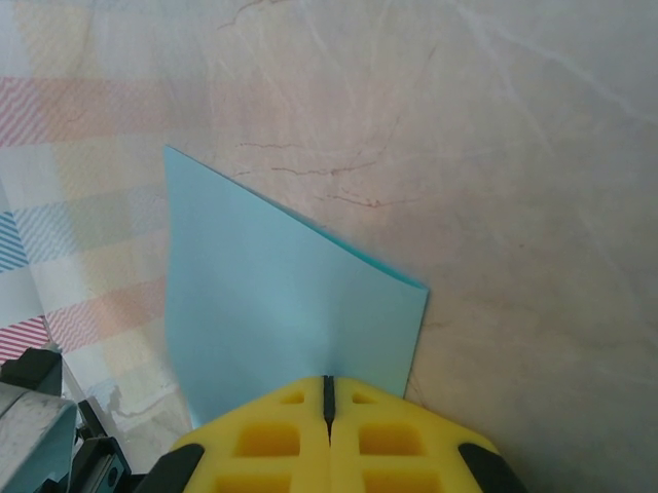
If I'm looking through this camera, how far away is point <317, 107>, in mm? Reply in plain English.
From the lens, point <317, 107> is about 73mm away.
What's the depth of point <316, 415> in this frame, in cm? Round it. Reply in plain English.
The z-distance from the camera to point <316, 415> is 7cm.
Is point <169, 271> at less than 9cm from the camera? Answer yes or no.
No.
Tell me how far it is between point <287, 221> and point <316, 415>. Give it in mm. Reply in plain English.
Measured in 3D, the distance from point <287, 221> to point <316, 415> is 40mm.
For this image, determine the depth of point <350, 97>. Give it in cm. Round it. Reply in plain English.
Relative to the camera, point <350, 97> sits at a depth of 7cm.
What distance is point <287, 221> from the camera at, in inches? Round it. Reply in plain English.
Point <287, 221> has a depth from the camera of 4in.
